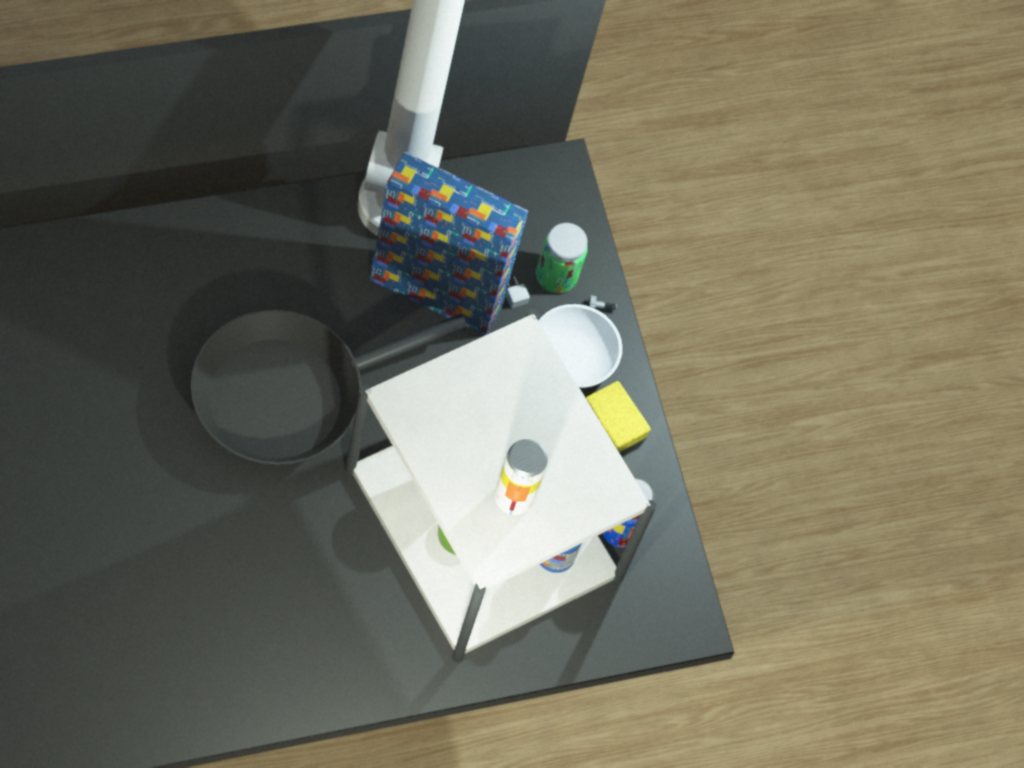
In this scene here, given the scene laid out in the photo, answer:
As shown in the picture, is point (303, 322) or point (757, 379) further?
point (757, 379)

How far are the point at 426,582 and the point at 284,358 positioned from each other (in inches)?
15.61

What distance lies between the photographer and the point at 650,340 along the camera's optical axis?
494.6cm

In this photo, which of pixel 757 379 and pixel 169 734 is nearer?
pixel 169 734

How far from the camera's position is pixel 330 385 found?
391.6cm

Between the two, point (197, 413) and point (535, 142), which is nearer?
point (197, 413)

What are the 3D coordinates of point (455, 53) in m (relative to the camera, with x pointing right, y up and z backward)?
(-0.082, 0.480, -3.976)

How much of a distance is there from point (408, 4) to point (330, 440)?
1.55 m

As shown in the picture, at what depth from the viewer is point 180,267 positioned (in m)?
3.97

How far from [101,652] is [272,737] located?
26.0 centimetres

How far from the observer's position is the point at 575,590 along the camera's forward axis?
381.7cm

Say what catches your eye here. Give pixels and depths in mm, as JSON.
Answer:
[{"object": "can", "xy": [521, 476], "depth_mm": 3466}, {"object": "bowl", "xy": [583, 342], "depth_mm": 3997}]

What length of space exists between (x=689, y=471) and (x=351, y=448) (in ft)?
3.90

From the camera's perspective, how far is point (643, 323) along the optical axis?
495.9cm

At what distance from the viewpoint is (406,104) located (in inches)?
149.43

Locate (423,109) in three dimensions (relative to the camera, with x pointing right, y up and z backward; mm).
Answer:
(-123, 380, -3798)

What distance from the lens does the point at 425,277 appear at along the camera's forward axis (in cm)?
391.8

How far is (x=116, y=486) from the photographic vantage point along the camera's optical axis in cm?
381.3
